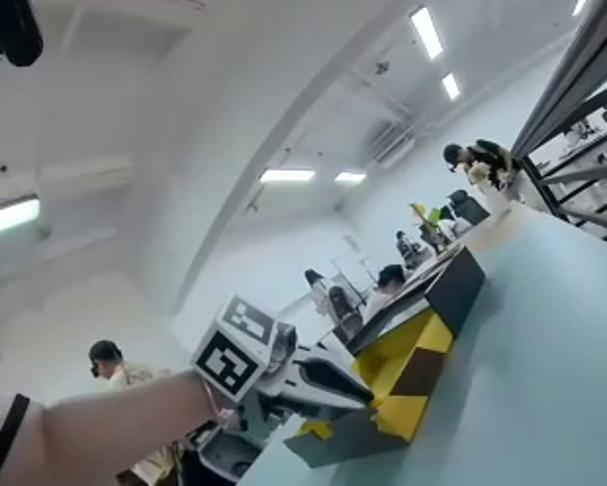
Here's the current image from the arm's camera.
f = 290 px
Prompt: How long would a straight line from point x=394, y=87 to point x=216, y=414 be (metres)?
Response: 5.837 metres

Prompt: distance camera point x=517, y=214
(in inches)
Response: 36.4 inches

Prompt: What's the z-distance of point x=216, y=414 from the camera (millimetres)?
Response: 308 millimetres

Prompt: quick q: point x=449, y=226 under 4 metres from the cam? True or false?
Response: false

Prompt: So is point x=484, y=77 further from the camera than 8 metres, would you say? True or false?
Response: false

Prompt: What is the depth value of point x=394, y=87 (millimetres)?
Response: 5110 millimetres

